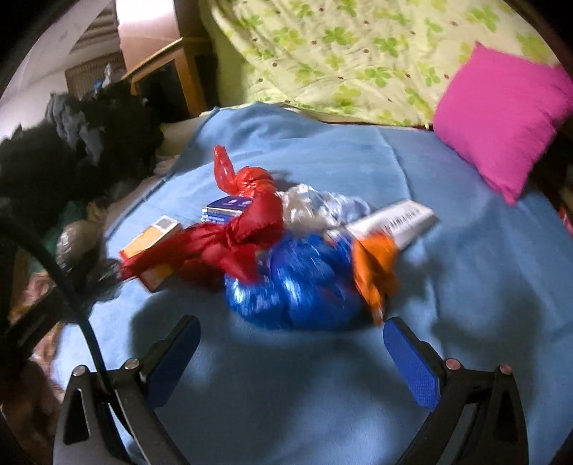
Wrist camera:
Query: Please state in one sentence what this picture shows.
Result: The picture shows a pile of colourful wrappers and small packages on a blue-covered bed, with the dark fingers of a gripper in the foreground.
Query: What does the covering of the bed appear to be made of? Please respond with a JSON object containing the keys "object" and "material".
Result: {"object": "bed covering", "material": "fabric"}
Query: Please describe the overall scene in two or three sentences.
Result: A heap of red, blue, orange and white wrappers and packages lies on a bed with a blue cover. A bright pink pillow and a pale fabric with a yellow-green leafy pattern are at the far end of the bed, and dark items are piled to the left. Two black gripper fingers extend into view from the bottom of the picture.
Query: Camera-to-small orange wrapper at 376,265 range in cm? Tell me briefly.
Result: Maybe 13.2cm.
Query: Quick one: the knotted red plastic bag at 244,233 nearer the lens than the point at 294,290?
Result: no
